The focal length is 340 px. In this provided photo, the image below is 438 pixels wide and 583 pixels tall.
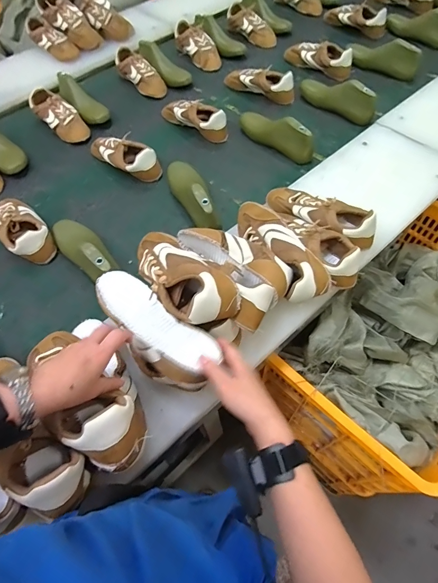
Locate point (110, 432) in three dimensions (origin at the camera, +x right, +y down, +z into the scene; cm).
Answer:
(-12.7, 16.6, 40.3)

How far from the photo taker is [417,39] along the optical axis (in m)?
1.18

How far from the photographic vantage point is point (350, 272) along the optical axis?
0.59 m

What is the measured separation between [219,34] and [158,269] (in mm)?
1054

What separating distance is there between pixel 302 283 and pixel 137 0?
5.081ft

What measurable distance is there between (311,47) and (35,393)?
4.090 ft

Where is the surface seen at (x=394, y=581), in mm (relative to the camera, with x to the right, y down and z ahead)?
(564, 932, 1101)

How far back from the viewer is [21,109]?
1.05 m

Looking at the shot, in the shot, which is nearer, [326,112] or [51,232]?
[51,232]

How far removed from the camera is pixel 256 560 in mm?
382

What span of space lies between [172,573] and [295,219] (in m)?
0.58

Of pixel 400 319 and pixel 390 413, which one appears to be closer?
pixel 390 413

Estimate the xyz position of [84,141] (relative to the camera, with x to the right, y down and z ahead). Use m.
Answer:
(-0.383, -0.428, 0.978)

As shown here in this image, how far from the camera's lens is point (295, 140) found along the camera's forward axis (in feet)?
2.76

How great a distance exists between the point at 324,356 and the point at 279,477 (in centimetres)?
36.1

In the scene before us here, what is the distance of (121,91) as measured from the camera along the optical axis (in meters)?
1.10

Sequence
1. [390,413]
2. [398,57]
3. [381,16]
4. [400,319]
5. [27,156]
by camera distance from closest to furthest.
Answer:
[390,413], [400,319], [27,156], [398,57], [381,16]

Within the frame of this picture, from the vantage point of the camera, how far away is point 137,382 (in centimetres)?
55.2

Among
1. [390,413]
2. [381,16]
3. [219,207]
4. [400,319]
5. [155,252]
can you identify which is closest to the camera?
[155,252]

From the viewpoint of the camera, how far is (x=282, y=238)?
1.973 feet

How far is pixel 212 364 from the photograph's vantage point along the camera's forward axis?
437 mm

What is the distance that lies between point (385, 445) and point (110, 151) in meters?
0.89
